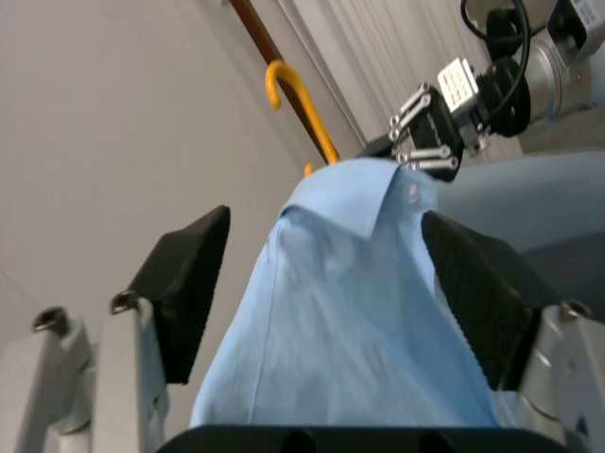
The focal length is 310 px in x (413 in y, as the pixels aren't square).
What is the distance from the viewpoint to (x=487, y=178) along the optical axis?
0.661m

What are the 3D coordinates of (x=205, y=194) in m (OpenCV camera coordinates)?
(-0.240, -0.064, 0.786)

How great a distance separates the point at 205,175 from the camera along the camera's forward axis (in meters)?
0.798

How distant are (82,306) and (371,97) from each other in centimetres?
113.0

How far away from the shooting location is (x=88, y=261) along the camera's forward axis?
22.87 inches

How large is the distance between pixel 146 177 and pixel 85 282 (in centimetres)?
20.7

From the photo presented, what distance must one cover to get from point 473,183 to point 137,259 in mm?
734

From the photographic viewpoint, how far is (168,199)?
2.348 feet

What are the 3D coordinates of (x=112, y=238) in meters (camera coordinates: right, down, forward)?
(-0.378, 0.015, 0.619)

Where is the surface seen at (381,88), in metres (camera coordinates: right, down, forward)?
(0.333, -0.428, 1.247)

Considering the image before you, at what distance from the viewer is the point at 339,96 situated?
133.2 centimetres

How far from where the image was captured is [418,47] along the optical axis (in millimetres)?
1106

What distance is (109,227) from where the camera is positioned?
24.29 inches

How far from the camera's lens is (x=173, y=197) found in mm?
726

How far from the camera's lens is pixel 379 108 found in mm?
1293
